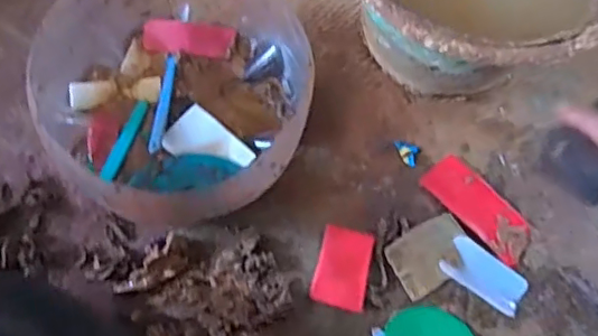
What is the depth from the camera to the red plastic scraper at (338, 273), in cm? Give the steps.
Edge pixels: (353, 229), (334, 307)
Real span across the line of sight: about 7.4 cm
Span in the image = sqrt((353 - 334)^2 + (307 - 229)^2) = 80 px
Focal length: about 630 px
Depth = focal length * real span / span in the image = 630 * 7.4 / 80 = 58.3 cm
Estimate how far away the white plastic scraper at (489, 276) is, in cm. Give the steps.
Edge pixels: (453, 242), (527, 292)
Real span across the line of sight: about 8.1 cm
Span in the image = sqrt((527 - 453)^2 + (292 - 242)^2) = 89 px
Depth = focal length * real span / span in the image = 630 * 8.1 / 89 = 57.3 cm
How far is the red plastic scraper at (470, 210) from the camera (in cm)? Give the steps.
Edge pixels: (432, 165), (525, 252)
Real span across the line of sight: about 12.2 cm
Span in the image = sqrt((525 - 432)^2 + (252 - 165)^2) = 127 px
Depth = focal length * real span / span in the image = 630 * 12.2 / 127 = 60.5 cm
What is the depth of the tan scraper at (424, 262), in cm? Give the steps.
Edge pixels: (396, 277), (464, 231)
Real span across the line of sight: about 7.7 cm
Span in the image = sqrt((464 - 396)^2 + (277 - 231)^2) = 82 px
Depth = focal length * real span / span in the image = 630 * 7.7 / 82 = 59.2 cm
